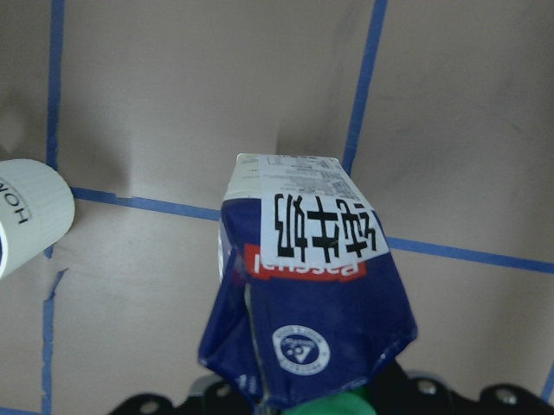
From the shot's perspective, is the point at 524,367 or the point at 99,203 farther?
the point at 524,367

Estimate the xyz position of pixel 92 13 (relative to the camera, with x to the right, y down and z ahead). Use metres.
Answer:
(-0.143, -0.149, 0.308)

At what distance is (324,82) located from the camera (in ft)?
1.05

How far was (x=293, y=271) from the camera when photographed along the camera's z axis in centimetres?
14.8

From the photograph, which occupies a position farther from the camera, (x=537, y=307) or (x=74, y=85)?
(x=537, y=307)

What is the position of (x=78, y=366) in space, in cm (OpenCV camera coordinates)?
(-19.2, 15.3, 38.5)

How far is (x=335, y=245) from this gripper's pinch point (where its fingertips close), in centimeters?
4.4

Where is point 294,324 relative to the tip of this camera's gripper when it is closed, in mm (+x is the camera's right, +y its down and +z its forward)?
(-7, -21, -35)

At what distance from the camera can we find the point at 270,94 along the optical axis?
1.059ft

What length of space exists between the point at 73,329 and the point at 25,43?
9.89 inches

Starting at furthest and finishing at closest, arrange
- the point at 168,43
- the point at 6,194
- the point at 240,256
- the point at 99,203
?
the point at 99,203, the point at 168,43, the point at 6,194, the point at 240,256

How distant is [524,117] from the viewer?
1.074 ft

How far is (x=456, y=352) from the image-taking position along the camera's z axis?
38.2cm

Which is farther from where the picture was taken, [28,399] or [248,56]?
[28,399]

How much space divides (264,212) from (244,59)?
18.8cm

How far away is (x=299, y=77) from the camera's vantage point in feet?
1.05

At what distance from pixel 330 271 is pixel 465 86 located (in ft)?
0.81

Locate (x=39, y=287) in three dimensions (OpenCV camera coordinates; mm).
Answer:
(-218, 73, 365)

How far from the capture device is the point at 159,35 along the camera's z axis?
312 mm

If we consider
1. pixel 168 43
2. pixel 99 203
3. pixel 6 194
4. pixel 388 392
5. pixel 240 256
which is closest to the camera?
pixel 388 392

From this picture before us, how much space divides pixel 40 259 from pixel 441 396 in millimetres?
359

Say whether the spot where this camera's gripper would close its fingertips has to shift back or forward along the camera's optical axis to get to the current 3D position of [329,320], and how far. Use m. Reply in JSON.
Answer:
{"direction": "back", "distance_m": 0.031}

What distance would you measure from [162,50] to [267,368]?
277 millimetres

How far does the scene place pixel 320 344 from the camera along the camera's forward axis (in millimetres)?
121

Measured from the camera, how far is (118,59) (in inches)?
12.45

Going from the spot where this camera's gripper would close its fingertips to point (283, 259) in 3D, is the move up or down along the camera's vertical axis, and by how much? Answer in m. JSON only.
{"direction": "up", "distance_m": 0.038}

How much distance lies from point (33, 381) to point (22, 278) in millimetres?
109
